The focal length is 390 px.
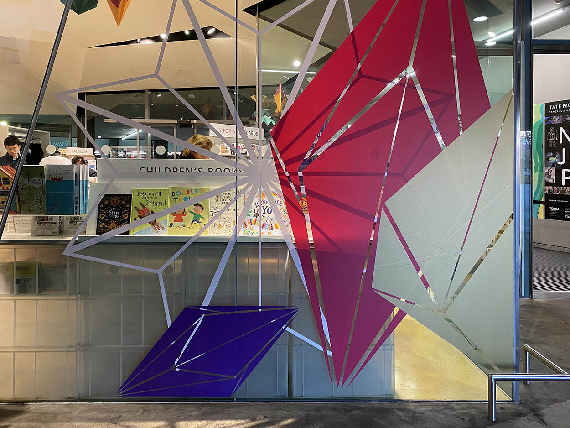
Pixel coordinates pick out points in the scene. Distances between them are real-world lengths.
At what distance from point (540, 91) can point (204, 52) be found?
618cm

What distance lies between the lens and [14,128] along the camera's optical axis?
203cm

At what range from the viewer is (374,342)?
82.6 inches

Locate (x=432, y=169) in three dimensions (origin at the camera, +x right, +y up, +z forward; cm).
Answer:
(76, 23, 204)

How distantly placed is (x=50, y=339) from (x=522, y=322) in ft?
11.6

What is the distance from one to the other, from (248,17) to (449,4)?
3.38ft

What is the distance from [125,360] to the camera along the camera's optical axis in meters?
2.08

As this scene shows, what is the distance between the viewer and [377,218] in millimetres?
2043

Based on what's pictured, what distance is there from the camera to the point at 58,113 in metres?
1.98

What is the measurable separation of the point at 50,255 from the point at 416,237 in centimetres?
192

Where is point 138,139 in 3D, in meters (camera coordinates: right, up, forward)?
(-0.75, 0.38, 2.01)

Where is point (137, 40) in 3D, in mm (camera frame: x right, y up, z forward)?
(-743, 874, 1977)

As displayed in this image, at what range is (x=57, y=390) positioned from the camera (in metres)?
2.08

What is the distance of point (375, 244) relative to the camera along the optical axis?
2057mm

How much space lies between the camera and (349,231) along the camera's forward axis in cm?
204

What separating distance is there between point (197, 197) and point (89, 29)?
3.30 feet

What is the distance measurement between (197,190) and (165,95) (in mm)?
513

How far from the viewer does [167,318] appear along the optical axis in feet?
6.87
